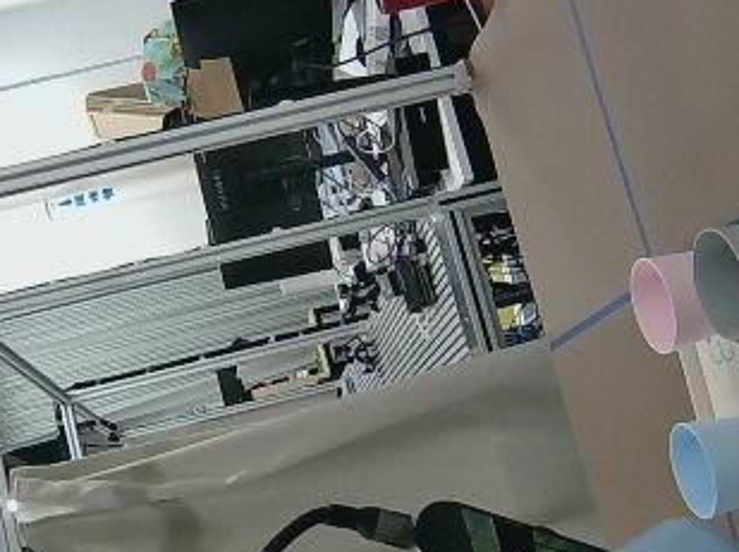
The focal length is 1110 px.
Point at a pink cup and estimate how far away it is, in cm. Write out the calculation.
Position in the image: (670, 316)
Edges: (656, 257), (679, 347)
Size in pixels = sqrt((679 - 656)^2 + (347 - 257)^2) = 93 px
Physical size ≈ 7.0 cm
Distance = focal length * physical size / size in pixels = 1110 * 7.0 / 93 = 83.5 cm
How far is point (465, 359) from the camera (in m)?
2.092
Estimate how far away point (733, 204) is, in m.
0.867
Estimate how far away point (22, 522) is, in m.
1.990
